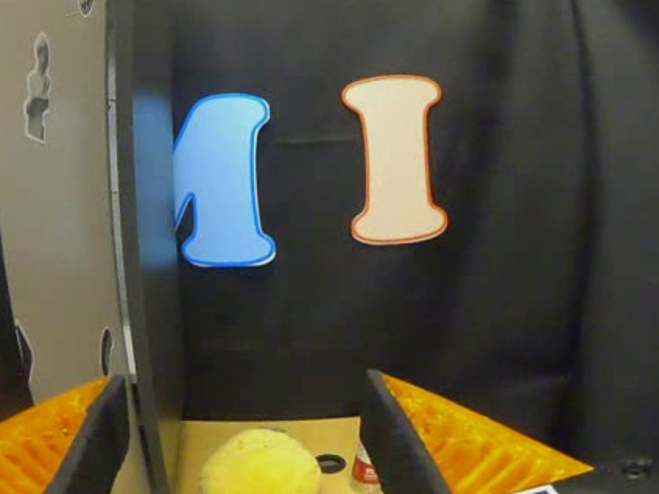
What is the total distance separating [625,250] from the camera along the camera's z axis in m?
0.71

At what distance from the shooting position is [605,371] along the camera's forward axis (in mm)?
739

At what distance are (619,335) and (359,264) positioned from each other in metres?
0.47

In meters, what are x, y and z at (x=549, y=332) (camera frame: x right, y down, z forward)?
(0.392, 0.182, 0.843)

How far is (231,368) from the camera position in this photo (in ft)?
2.92

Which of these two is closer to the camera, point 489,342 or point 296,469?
point 296,469

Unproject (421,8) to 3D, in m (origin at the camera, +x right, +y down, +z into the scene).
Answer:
(0.172, -0.458, 0.778)

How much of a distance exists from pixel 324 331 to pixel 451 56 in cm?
58.4

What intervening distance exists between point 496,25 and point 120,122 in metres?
0.70

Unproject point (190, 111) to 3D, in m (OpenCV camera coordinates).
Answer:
(-0.220, -0.248, 0.768)

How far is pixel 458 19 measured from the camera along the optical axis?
2.576 feet

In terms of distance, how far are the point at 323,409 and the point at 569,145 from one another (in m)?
0.69

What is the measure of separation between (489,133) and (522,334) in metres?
0.40

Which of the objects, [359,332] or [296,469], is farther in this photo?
[359,332]

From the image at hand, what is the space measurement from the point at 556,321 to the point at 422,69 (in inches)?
21.66

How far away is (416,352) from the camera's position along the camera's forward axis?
35.84 inches

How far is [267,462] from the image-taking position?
0.66m

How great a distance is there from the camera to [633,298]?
0.70 meters

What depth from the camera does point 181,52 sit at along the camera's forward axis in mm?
744

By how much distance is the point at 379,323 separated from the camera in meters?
0.89

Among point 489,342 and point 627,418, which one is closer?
point 627,418
